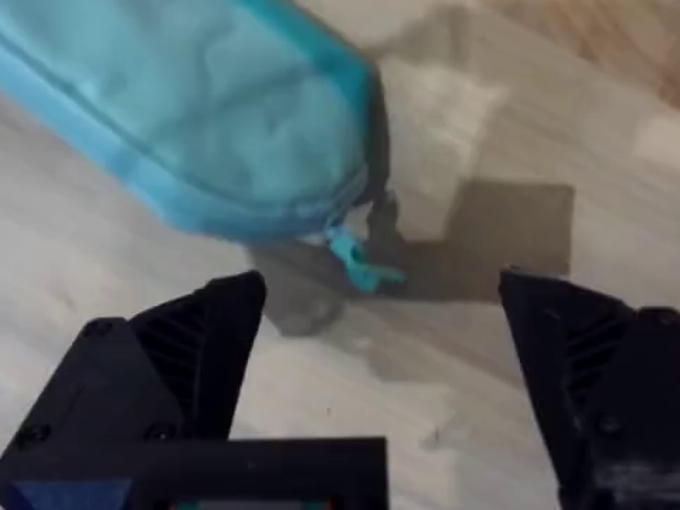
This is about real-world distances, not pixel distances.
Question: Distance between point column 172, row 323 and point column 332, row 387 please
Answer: About 12.5 centimeters.

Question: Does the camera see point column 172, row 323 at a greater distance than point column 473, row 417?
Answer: Nope

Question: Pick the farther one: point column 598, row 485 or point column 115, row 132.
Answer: The more distant is point column 115, row 132.

